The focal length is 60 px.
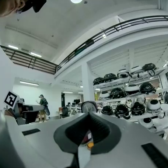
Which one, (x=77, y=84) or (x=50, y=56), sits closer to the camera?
(x=77, y=84)

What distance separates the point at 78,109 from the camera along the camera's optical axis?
19.926 feet

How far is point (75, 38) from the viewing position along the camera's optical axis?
10.271ft

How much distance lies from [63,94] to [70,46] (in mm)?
5096

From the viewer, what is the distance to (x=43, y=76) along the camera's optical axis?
117.04 inches

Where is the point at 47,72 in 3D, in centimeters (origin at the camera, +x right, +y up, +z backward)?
(-227.3, 72.3, -314.2)

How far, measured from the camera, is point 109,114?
1.242 metres

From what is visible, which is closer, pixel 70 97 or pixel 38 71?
pixel 38 71

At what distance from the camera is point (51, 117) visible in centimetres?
359.2

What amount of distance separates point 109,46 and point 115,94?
4.100 ft

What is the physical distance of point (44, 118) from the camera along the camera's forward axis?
2571 mm

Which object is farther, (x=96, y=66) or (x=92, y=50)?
(x=96, y=66)

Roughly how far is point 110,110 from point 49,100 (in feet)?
14.216

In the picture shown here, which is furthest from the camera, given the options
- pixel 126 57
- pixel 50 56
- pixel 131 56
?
pixel 50 56

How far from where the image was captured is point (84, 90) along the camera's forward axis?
5.036 ft

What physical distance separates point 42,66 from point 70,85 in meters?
2.238

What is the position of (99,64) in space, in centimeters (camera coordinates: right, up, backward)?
(66.2, 85.1, -226.4)

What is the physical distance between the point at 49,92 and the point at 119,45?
195.89 inches

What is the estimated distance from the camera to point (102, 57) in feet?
5.064

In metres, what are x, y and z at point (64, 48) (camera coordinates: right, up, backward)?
(-1.505, 2.731, -3.788)

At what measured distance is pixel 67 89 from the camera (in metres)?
6.019

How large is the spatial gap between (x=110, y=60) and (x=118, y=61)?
43.8 cm

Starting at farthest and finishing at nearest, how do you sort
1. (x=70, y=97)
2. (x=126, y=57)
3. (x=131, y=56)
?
(x=70, y=97) → (x=126, y=57) → (x=131, y=56)
